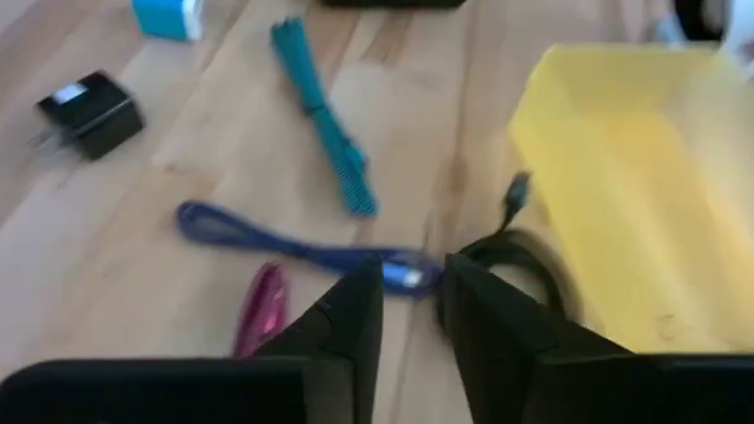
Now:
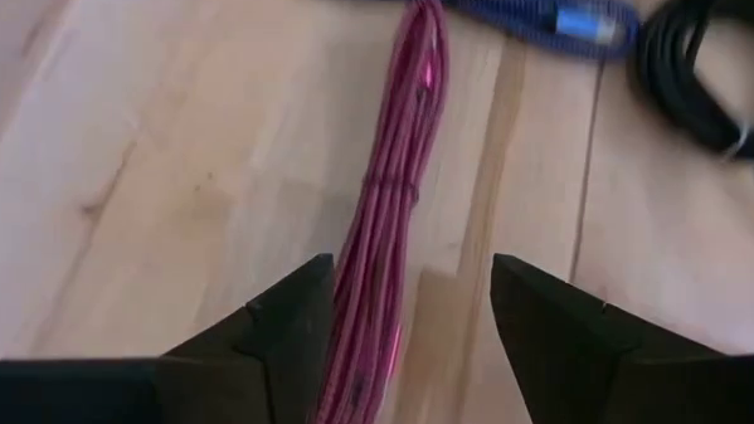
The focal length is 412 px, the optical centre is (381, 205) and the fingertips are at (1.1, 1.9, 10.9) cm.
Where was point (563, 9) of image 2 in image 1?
[385, 263]
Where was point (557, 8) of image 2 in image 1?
[381, 261]
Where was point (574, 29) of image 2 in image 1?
[394, 276]
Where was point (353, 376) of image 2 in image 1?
out of view
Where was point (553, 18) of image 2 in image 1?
[377, 269]
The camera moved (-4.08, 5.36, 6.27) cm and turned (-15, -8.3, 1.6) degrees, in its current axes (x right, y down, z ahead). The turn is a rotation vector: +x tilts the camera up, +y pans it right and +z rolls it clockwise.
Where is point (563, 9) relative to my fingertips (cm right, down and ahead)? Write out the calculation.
Match in image 1: (385, 263)
Lens distortion: small
Corrected for the turn = (385, 263) rotated by (15, 8.3, -1.6) degrees = (446, 153)
Disparity in y = 153 − 9 = 144 px
Pixels from centre = 153 − 205 = -52 px
Depth = (focal length × move down − pixels from centre × move ahead) ÷ disparity = (412 × 5.36 − (-52) × 6.27) ÷ 144 = (2208.32 − (-326.04)) ÷ 144 = 2534.36 ÷ 144 = 17.6 cm
Right of the camera ≈ 7.9 cm
Down from the camera ≈ -8.5 cm
Offset = (right, down, depth) − fingertips = (7.9, -8.5, 17.6) − (1.1, 1.9, 10.9) = (6.8, -10.4, 6.7) cm
Between the fingers? no
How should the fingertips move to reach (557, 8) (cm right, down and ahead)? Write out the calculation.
Match in image 1: (381, 261)
Lens distortion: small
Corrected for the turn = (381, 261) rotated by (15, 8.3, -1.6) degrees = (441, 151)
Disparity in y = 151 − 8 = 143 px
Pixels from centre = 151 − 205 = -54 px
Depth = (focal length × move down − pixels from centre × move ahead) ÷ disparity = (412 × 5.36 − (-54) × 6.27) ÷ 143 = (2208.32 − (-338.58)) ÷ 143 = 2546.9 ÷ 143 = 17.8 cm
Right of the camera = (x − centre x) × depth ÷ focal length = (557 − 381) × 17.8 ÷ 412 = 7.6 cm
Down from the camera = (y − centre y) × depth ÷ focal length = (8 − 205) × 17.8 ÷ 412 = -8.5 cm
Offset = (right, down, depth) − fingertips = (7.6, -8.5, 17.8) − (1.1, 1.9, 10.9) = (6.5, -10.4, 6.9) cm
Between the fingers? no
